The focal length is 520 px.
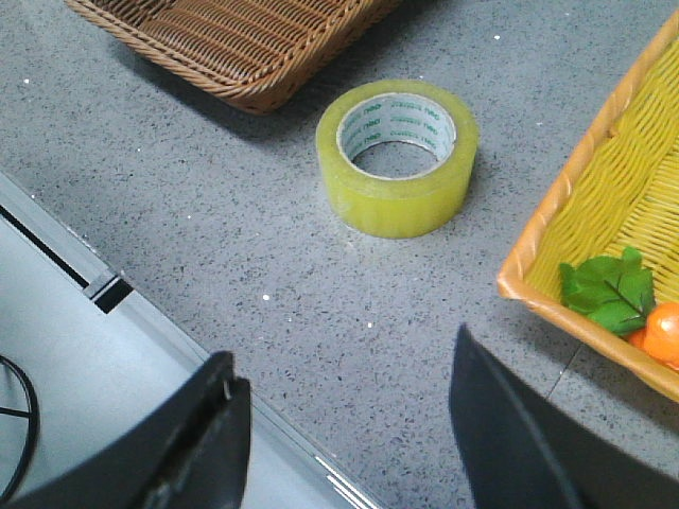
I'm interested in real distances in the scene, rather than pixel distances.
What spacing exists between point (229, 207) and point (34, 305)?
125.1 cm

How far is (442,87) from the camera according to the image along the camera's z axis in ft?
1.477

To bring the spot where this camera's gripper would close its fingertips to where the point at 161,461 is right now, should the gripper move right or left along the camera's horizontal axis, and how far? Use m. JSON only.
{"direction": "left", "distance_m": 0.027}

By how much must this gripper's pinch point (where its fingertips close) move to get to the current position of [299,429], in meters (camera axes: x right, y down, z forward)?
(-0.024, 0.078, 0.191)

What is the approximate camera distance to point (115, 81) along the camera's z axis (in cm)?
48.6

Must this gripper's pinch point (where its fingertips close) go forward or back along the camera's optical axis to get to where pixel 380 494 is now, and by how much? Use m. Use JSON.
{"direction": "forward", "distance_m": 0.169}

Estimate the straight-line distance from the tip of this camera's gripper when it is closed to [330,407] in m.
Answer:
0.207

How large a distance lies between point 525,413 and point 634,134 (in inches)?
13.30

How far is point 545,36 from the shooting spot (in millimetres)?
473

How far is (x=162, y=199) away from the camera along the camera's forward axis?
407 mm

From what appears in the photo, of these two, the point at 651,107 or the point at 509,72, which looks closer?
the point at 651,107

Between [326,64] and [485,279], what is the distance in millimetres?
232

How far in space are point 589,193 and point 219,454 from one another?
0.295 meters

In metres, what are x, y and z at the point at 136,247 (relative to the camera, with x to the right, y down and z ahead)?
(-0.147, 0.004, 0.385)

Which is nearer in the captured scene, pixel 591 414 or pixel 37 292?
pixel 591 414

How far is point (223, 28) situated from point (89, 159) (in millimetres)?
175

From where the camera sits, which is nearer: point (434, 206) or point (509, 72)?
point (434, 206)

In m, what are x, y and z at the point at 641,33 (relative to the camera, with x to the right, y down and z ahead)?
(0.270, -0.184, 0.465)

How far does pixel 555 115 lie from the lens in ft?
1.386

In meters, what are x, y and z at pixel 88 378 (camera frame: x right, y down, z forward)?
(-0.603, 0.331, 1.284)

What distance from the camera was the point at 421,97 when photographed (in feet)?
1.244

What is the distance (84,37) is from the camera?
1.723 feet

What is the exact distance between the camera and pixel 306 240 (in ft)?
1.240

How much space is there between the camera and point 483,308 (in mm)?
339

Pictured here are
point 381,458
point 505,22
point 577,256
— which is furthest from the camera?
point 505,22

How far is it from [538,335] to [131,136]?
13.98 inches

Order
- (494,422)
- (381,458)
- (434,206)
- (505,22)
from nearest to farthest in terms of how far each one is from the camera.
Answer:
(494,422) → (381,458) → (434,206) → (505,22)
